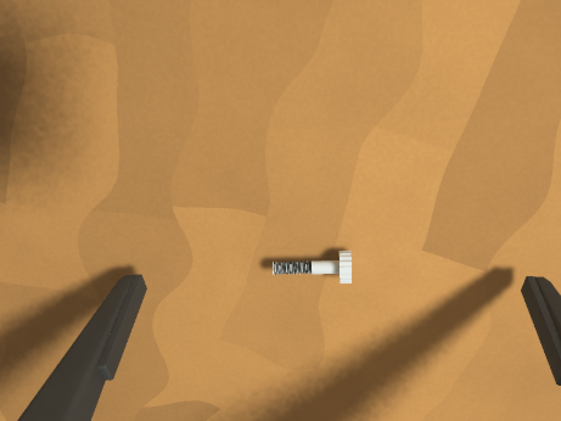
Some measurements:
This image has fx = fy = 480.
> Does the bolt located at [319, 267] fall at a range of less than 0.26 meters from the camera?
yes
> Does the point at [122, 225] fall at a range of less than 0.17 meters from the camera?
yes
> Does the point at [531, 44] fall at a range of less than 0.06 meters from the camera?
no
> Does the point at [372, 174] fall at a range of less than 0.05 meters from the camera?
no
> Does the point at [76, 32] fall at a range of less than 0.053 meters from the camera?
no
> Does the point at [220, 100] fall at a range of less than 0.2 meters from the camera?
yes
